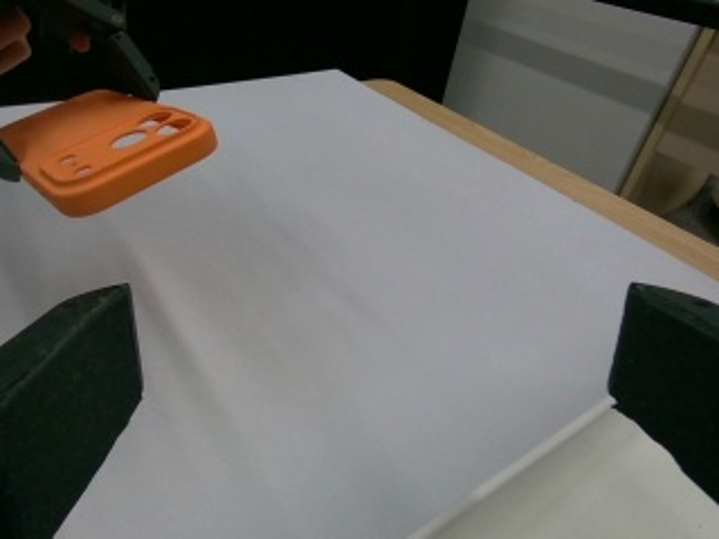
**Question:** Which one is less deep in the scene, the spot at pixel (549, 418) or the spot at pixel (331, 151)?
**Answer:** the spot at pixel (549, 418)

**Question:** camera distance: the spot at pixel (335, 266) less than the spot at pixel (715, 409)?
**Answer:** no

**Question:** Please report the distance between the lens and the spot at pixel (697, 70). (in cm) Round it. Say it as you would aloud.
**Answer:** one hundred twenty-six centimetres

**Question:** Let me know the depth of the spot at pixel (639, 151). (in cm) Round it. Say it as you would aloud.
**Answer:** one hundred forty-three centimetres

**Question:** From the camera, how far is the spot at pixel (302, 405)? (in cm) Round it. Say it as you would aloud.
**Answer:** twenty-six centimetres

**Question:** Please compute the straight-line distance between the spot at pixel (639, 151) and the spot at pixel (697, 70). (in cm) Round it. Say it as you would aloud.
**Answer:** twenty-four centimetres

